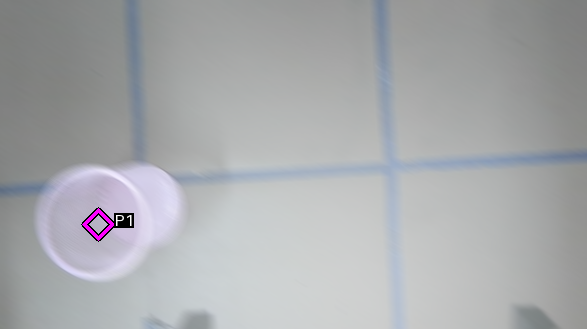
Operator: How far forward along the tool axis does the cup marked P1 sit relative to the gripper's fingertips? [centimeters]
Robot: 30.7
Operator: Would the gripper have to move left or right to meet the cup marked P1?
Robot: left
